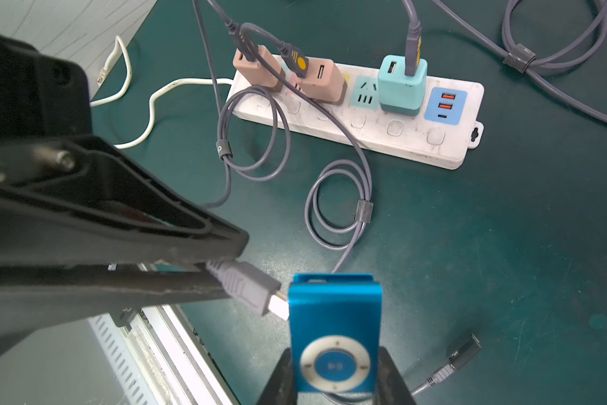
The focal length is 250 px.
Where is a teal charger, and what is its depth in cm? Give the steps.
Location: (401, 89)
Edges: (378, 82), (425, 88)
Apparent size = sqrt((425 - 378)^2 + (88 - 82)^2) = 47 px
True size ≈ 4.3 cm
Distance from the camera = focal length * true size / apparent size = 250 * 4.3 / 47 = 22.9 cm
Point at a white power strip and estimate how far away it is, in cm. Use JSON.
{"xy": [421, 139], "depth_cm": 26.0}
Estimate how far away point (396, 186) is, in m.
0.291
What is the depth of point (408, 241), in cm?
27.9
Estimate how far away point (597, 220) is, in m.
0.234
